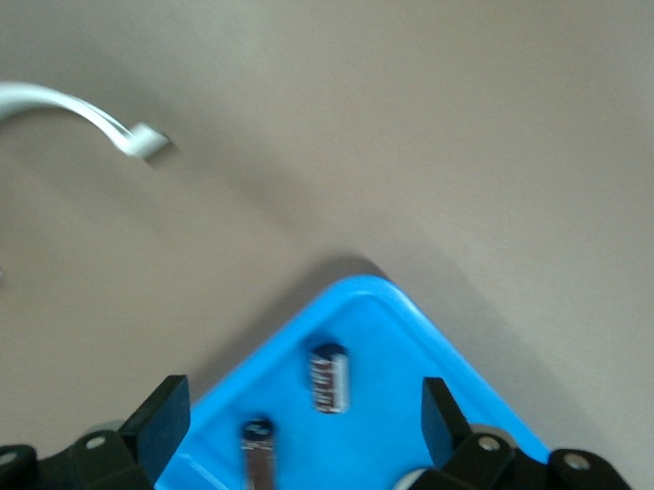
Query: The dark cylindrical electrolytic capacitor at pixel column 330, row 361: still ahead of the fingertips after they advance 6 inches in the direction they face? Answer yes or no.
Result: No
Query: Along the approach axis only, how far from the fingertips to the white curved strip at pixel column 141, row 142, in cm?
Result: 11.1
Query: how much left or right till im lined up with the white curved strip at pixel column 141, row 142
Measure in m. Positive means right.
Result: -0.116
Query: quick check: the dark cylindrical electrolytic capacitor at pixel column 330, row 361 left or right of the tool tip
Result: right
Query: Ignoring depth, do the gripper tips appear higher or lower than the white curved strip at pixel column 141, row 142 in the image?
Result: Lower
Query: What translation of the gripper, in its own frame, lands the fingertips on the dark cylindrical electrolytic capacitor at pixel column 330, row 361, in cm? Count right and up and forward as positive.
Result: (1.0, -2.8, 11.6)
